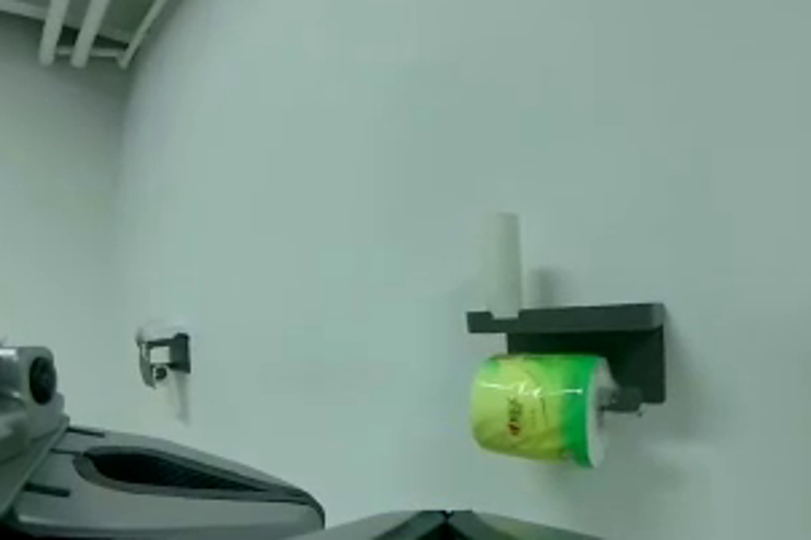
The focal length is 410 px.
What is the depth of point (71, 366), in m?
1.407
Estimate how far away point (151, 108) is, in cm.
126.0
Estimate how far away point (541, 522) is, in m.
0.423
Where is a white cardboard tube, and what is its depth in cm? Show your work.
Pixel: (503, 278)
Edges: (503, 213), (503, 315)
Size in the image = 315 - 213 = 102 px
Physical size ~ 9.4 cm
Depth = focal length * physical size / size in the image = 410 * 9.4 / 102 = 37.8 cm
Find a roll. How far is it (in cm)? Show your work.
Pixel: (535, 404)
Edges: (474, 395), (602, 413)
Size in the image = sqrt((602 - 474)**2 + (413 - 395)**2) = 129 px
Physical size ~ 10.3 cm
Depth = focal length * physical size / size in the image = 410 * 10.3 / 129 = 32.7 cm
